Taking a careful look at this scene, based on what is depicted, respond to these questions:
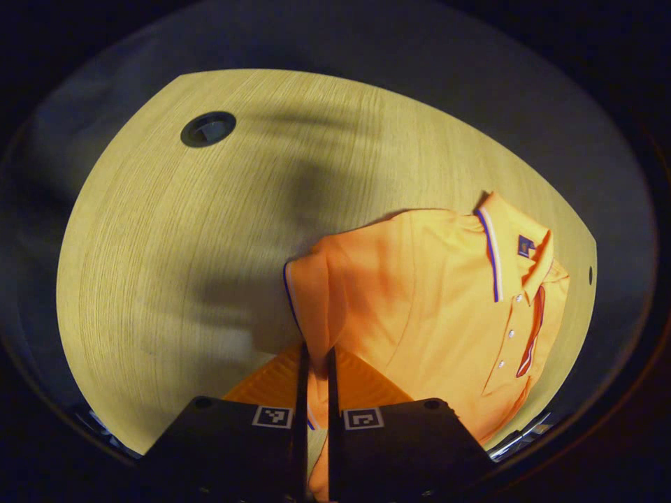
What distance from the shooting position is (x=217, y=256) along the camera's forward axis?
14.8 centimetres

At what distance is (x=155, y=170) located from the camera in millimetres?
143

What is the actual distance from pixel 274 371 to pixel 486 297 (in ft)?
0.678

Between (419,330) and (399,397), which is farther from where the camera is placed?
(419,330)

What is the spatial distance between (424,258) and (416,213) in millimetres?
45

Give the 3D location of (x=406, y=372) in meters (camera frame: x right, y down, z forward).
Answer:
(0.063, 0.116, 0.158)

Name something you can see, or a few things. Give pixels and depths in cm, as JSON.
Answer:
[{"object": "sleeve", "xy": [308, 293], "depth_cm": 14.8}, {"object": "orange polo shirt", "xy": [430, 293], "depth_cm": 17.5}]

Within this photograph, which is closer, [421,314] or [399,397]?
[399,397]

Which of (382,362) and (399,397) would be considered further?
(382,362)

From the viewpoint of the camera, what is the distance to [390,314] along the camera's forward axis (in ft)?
0.536

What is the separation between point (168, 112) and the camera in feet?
0.493

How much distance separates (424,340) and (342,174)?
175 millimetres

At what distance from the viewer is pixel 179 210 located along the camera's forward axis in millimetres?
145

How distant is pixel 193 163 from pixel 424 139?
0.237 m

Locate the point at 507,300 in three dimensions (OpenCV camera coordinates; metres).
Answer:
(0.196, 0.060, 0.192)

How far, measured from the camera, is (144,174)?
0.459ft

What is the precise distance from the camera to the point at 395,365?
158mm

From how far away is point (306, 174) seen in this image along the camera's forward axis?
173mm
